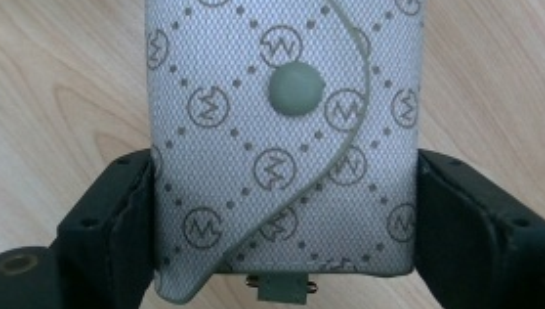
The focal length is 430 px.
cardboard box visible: 0
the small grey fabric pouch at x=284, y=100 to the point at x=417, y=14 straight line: 3 cm
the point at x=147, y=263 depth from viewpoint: 8 cm
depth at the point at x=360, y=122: 8 cm
